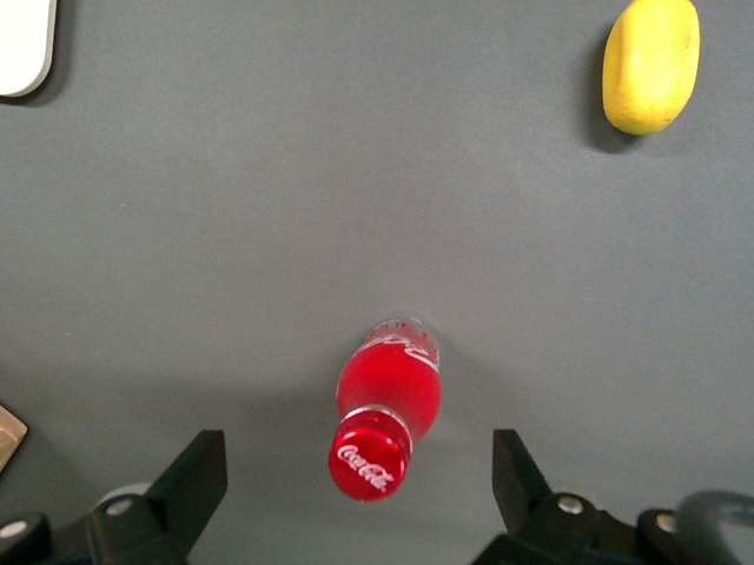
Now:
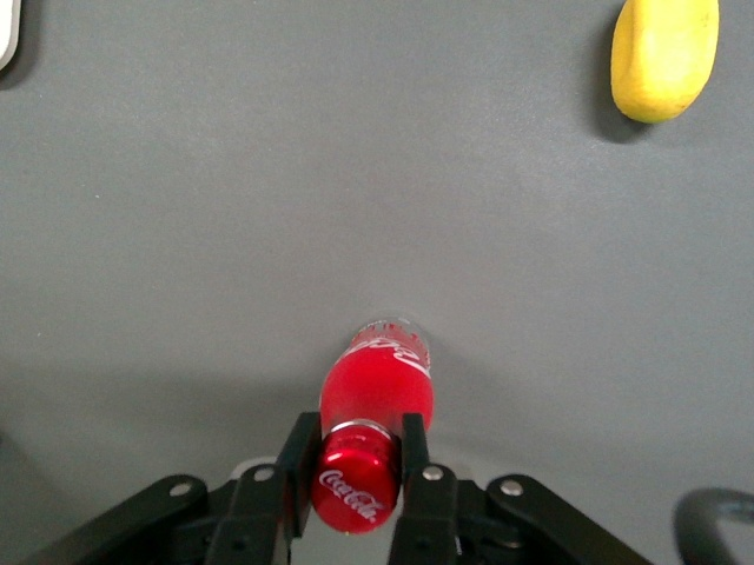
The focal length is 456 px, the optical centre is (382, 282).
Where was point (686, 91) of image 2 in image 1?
[670, 106]
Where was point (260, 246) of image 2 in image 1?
[275, 251]
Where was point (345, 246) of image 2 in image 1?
[355, 250]
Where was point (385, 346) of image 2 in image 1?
[397, 342]
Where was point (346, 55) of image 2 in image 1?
[355, 73]
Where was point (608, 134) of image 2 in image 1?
[600, 145]
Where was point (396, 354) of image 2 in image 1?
[407, 350]
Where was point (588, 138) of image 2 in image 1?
[582, 148]
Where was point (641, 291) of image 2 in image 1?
[633, 292]
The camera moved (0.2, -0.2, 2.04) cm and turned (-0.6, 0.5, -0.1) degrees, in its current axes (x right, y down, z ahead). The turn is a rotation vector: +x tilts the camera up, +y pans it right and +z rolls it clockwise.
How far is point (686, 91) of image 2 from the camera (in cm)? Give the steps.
Match in image 1: (670, 106)
Lens distortion: small
Corrected for the turn = (670, 106) rotated by (0.6, -0.5, 0.1) degrees = (666, 102)
Parallax in x = 666 − 686 = -20 px
Pixels from centre = 666 − 382 = 284 px
Depth = (focal length × move right − pixels from centre × move ahead) / parallax = (456 × 0.2 − 284 × 2.04) / (-20) = (91.2 − 579.36) / (-20) = -488.16 / (-20) = 24.4 cm
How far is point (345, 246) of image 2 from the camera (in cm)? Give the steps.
Match in image 1: (355, 250)
Lens distortion: small
Corrected for the turn = (355, 250) rotated by (0.6, -0.5, 0.1) degrees = (351, 245)
Parallax in x = 351 − 345 = 6 px, too small to triangulate
Depth ≈ 31.1 cm
